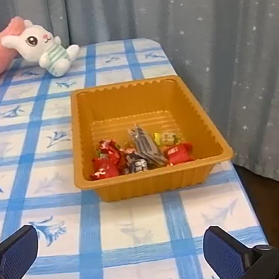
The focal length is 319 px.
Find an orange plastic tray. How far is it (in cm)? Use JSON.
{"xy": [206, 125], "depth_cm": 46.6}
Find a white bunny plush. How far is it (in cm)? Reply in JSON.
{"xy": [43, 48], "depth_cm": 74.5}
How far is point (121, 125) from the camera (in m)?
0.598
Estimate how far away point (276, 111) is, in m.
1.218
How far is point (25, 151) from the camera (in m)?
0.567
